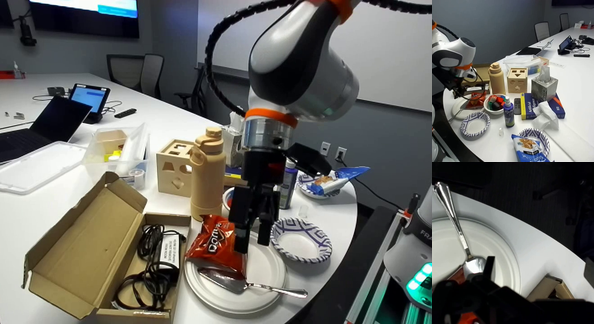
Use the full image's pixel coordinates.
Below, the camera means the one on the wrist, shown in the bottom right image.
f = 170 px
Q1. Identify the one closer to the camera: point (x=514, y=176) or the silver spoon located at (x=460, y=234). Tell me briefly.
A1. Looks like the silver spoon located at (x=460, y=234).

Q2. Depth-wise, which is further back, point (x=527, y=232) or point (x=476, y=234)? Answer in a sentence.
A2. It's point (x=527, y=232).

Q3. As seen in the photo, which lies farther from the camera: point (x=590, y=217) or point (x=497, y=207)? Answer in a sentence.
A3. Point (x=590, y=217) is further.

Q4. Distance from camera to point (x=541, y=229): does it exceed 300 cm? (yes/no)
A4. No

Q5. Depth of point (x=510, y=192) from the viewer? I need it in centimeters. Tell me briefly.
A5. Depth: 104 cm.

